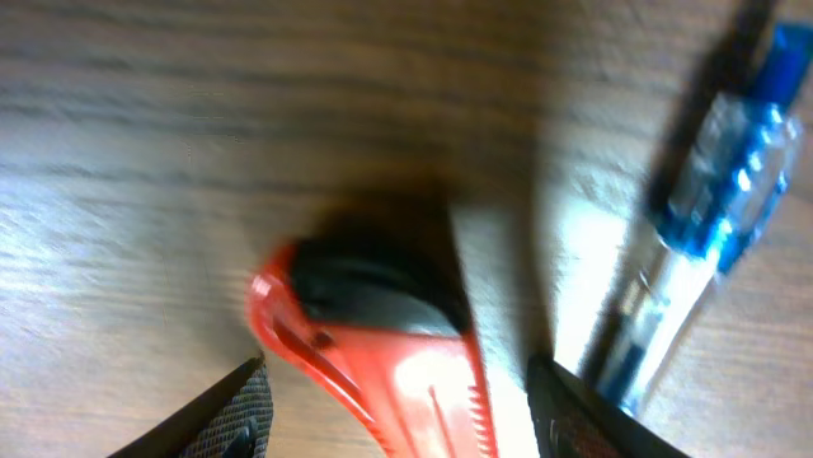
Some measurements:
### Switching this landscape shot to portrait by rotating it 90 degrees to the left, is the red cutter near [419, 363] above or below the blue pen near [692, 218]?
Below.

### Suppose the picture is spun 180°: on which side of the red cutter near [419, 363] does the blue pen near [692, 218] land, right or left?
Left.

